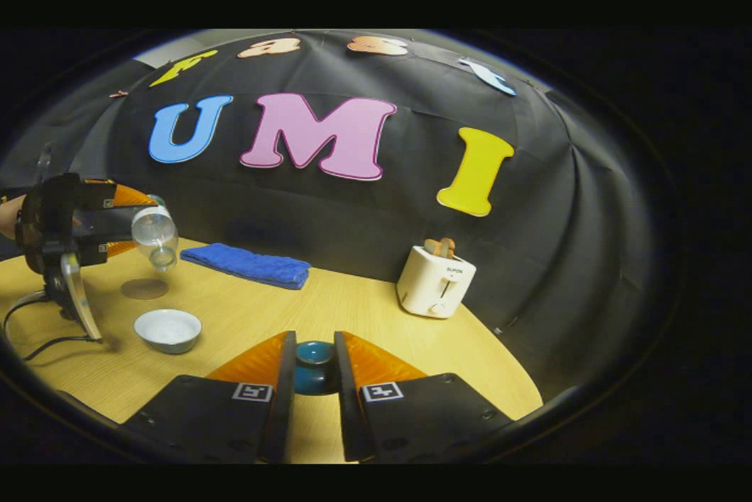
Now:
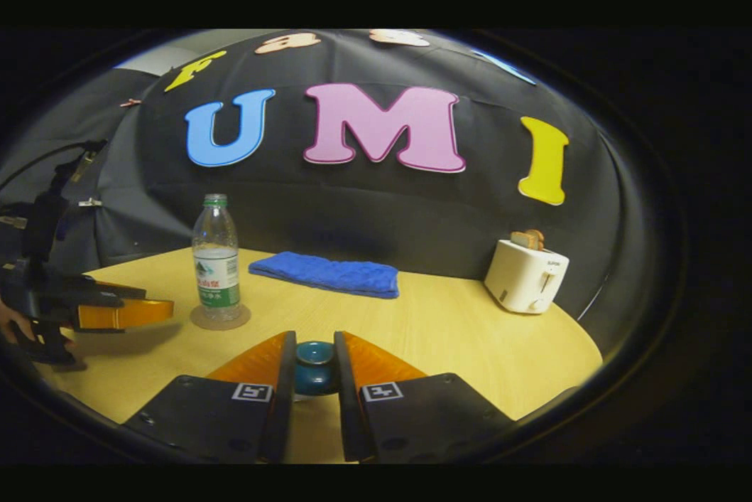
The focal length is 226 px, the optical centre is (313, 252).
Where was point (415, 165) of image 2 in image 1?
[333, 172]
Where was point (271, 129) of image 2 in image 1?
[221, 133]
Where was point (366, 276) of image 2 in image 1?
[277, 269]
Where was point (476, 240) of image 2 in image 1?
[390, 244]
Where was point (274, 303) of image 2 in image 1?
[191, 283]
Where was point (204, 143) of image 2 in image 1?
[164, 141]
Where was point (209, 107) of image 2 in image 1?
[177, 108]
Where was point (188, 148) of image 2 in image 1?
[150, 144]
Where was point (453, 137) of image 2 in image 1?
[376, 147]
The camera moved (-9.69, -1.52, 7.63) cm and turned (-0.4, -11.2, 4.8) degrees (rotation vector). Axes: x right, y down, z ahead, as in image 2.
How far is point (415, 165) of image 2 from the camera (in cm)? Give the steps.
In image 1: (333, 172)
Lens distortion: too large to triangulate
Estimated depth ~ 46.0 cm
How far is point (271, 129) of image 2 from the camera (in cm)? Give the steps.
In image 1: (221, 133)
Lens distortion: too large to triangulate
Estimated depth ~ 55.0 cm
